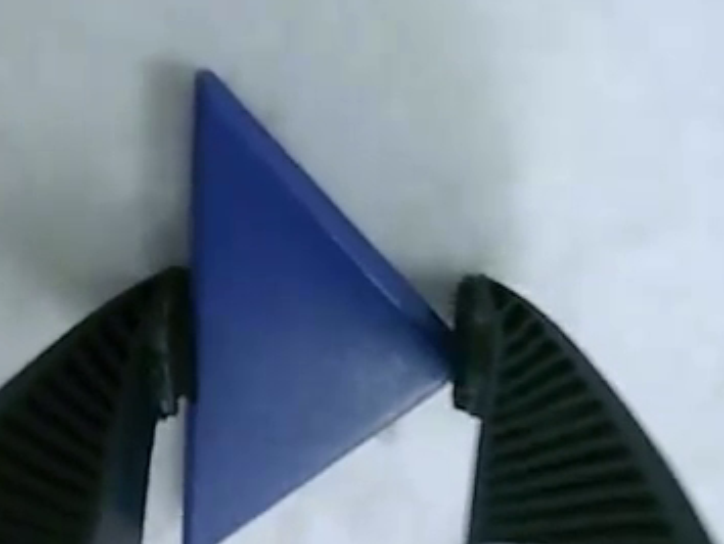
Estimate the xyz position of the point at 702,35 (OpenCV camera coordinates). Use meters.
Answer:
(0.040, -0.028, 0.111)

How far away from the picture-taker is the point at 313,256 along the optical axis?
11.1 cm

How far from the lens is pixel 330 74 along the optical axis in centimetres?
10.2

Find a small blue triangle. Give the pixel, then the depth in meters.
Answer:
(287,309), 0.113 meters

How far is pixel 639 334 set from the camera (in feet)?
0.41

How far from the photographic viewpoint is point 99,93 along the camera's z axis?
10.0 centimetres

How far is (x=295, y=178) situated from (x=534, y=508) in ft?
0.14

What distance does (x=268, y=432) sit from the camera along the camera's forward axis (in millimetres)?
118

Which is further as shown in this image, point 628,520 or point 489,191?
point 489,191

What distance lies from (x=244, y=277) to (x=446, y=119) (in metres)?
0.03

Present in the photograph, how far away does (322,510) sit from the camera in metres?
0.13

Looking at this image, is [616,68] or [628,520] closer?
[628,520]

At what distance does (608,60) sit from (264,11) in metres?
0.04

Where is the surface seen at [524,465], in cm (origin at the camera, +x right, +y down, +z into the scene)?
(1.6, 1.9, 9.6)

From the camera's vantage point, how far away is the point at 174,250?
11.0cm

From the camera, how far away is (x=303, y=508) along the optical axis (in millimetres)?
129

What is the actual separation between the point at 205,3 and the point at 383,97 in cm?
2.3
